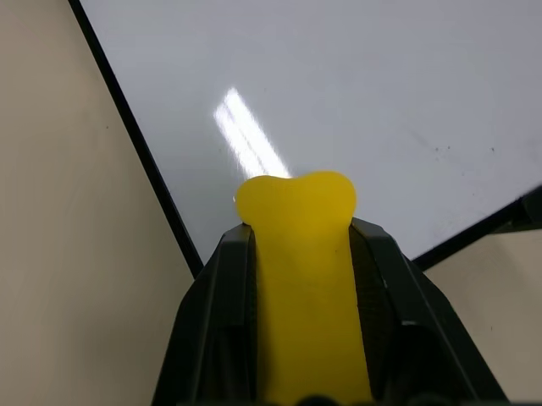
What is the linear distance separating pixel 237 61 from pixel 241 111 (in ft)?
0.074

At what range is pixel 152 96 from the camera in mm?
133

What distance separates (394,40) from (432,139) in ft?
0.149

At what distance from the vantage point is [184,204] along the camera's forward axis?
12.0cm

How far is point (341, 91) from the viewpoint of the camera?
0.131 m

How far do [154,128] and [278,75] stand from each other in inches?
2.10

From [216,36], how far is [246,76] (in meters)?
0.023

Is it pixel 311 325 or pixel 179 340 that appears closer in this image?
pixel 179 340

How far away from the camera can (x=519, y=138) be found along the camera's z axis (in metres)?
0.122

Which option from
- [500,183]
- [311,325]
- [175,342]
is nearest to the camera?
[175,342]

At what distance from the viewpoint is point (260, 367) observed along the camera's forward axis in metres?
0.080

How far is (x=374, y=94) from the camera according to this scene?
13.0 cm

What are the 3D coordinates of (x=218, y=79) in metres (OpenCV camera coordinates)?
(-0.019, -0.049, 0.134)

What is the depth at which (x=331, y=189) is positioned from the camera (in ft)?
0.311

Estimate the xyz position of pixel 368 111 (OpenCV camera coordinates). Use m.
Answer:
(0.039, -0.035, 0.129)

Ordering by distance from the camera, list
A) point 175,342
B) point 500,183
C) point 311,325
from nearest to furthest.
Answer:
1. point 175,342
2. point 311,325
3. point 500,183

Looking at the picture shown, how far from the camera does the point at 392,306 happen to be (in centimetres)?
6.3

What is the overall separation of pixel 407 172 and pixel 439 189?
0.013 m

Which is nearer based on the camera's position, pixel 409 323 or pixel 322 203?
pixel 409 323

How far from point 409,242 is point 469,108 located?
0.059 m

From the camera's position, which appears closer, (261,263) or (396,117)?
(261,263)

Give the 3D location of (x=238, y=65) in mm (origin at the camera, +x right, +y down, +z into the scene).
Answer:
(-12, -56, 136)

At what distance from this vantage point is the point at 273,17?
0.141 meters
